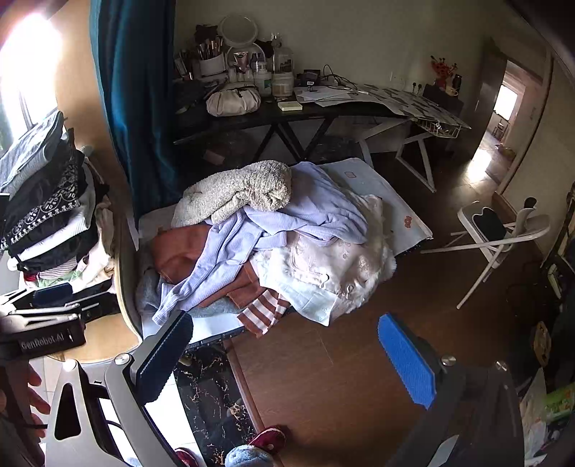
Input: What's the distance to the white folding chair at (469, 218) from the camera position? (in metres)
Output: 0.854 metres
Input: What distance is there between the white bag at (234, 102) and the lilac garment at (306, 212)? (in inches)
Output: 20.1 inches
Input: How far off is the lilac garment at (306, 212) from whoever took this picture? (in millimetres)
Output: 533 millimetres
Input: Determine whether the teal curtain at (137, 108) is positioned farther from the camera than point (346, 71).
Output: no
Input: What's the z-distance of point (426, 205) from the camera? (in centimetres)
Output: 149.4 centimetres
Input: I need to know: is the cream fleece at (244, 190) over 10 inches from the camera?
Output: yes
